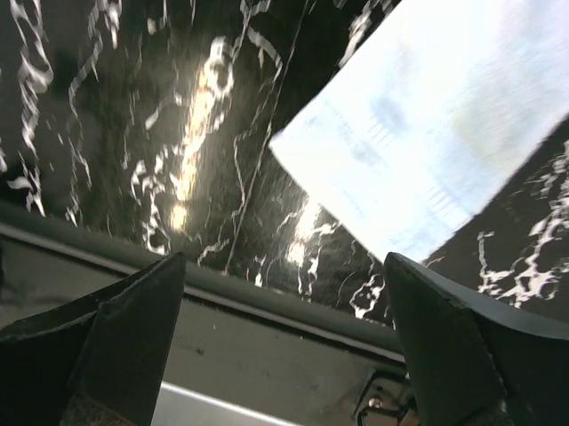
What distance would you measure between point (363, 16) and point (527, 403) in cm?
26.6

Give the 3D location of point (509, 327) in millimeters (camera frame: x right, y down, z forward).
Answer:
(46, 23, 71)

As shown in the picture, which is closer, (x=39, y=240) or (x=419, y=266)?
(x=419, y=266)

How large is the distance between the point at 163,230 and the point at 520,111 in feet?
1.058

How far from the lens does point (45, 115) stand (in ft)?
1.008

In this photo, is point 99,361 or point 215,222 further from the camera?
point 215,222

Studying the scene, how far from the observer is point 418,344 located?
0.372 ft

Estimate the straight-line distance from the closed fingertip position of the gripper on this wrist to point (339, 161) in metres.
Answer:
0.166

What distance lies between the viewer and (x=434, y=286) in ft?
0.342

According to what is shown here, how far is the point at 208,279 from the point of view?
34.9 cm

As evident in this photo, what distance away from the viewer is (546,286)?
314mm

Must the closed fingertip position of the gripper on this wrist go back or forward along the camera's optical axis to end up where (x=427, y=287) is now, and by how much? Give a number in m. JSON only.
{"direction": "back", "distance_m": 0.043}

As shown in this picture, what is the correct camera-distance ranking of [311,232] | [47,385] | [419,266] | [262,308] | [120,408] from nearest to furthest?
[47,385]
[120,408]
[419,266]
[311,232]
[262,308]

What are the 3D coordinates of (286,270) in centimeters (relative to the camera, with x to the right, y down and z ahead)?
(-0.1, 5.2, 33.6)

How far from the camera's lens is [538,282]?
1.030ft

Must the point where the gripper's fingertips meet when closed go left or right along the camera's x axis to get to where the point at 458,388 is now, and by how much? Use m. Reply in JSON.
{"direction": "right", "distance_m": 0.045}

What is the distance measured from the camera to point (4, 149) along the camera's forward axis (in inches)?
12.70

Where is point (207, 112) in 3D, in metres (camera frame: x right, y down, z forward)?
(-0.068, -0.088, 0.292)

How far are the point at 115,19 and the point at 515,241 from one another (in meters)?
0.384

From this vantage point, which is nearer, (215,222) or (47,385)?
(47,385)

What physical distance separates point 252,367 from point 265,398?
44 millimetres

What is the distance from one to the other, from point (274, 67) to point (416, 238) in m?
0.190

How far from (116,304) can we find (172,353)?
1.076 feet

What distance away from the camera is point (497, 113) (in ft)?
0.883

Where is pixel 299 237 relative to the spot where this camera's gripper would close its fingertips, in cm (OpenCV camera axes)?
(1.2, 0.0, 17.3)

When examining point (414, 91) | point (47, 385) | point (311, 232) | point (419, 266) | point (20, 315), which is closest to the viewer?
point (47, 385)

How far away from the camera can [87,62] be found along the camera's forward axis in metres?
0.288
